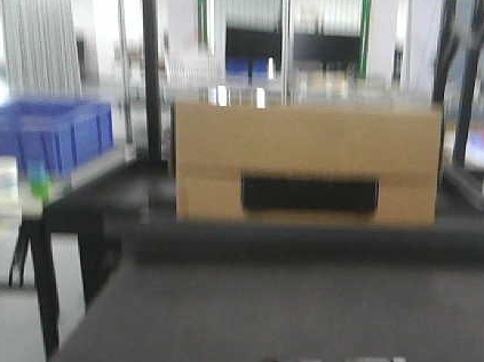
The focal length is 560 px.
Should a person facing the camera turn right to look at the blue bin at (x=64, y=134)? -> yes
Scanning sideways across the image, starting from which edge, left or right, would the blue bin at (x=64, y=134) turn up sooner? -> left
